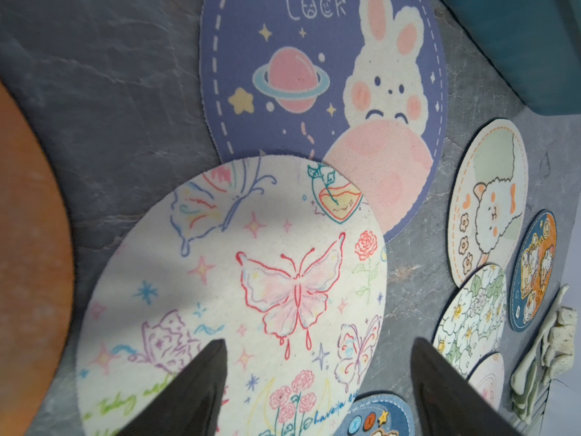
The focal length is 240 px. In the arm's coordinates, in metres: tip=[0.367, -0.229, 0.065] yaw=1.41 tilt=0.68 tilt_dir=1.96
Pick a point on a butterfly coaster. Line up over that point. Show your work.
Butterfly coaster: pixel (243, 282)
Spot straight below the gripper: (264, 304)
Gap right in the image ≈ -0.011 m
Gap up in the image ≈ 0.013 m
Image right, in the arm's axes = (cos(yaw), sin(yaw)) = (cos(1.41), sin(1.41)) = (0.160, 0.987)
Image up, in the arm's axes = (-sin(yaw), cos(yaw)) = (-0.987, 0.160)
Move = gap right × image right + gap up × image up = -0.011 × (0.160, 0.987) + 0.013 × (-0.987, 0.160) = (-0.015, -0.009) m
New position = tip + move = (0.367, -0.229) + (-0.015, -0.009) = (0.352, -0.238) m
Length of the move = √((-0.015)² + (-0.009)²) = 0.017 m
Already lined up (within 0.02 m)? 0.017 < 0.02, so yes
